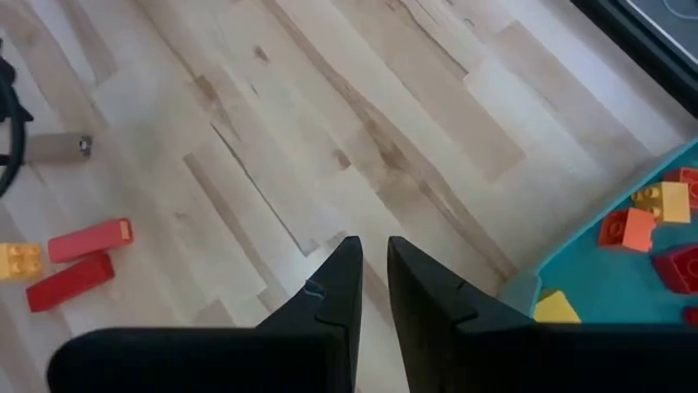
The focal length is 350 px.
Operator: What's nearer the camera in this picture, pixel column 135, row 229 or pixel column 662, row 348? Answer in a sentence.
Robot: That's pixel column 662, row 348.
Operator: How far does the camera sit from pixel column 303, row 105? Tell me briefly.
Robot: 35.6cm from the camera.
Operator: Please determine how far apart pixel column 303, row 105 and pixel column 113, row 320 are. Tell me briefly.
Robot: Best guess: 27.5cm.
